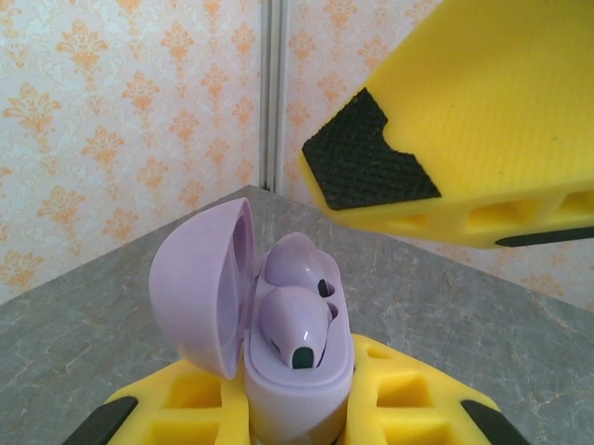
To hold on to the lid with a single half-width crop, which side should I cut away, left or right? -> right
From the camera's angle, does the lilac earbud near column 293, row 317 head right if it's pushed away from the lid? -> yes
